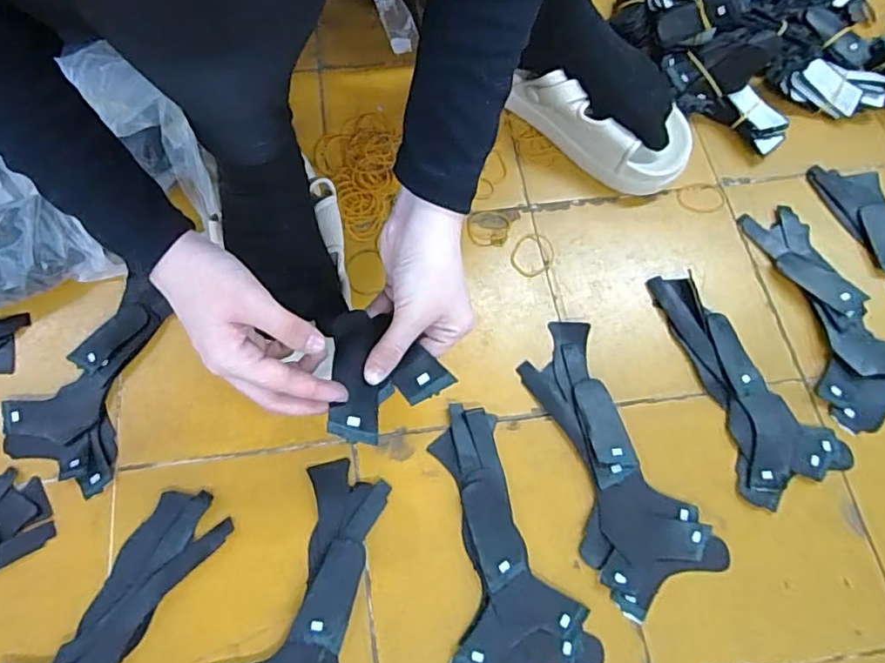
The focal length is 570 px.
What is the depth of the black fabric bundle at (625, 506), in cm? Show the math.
Edge pixels: (551, 323), (706, 571)
Real size: about 24.6 cm
Size in the image = sqrt((706 - 551)^2 + (571 - 323)^2) = 292 px
Depth = focal length * real size / size in the image = 570 * 24.6 / 292 = 48.0 cm
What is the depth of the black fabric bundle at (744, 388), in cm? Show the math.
Edge pixels: (647, 281), (827, 475)
Real size: about 23.4 cm
Size in the image = sqrt((827 - 647)^2 + (475 - 281)^2) = 265 px
Depth = focal length * real size / size in the image = 570 * 23.4 / 265 = 50.3 cm
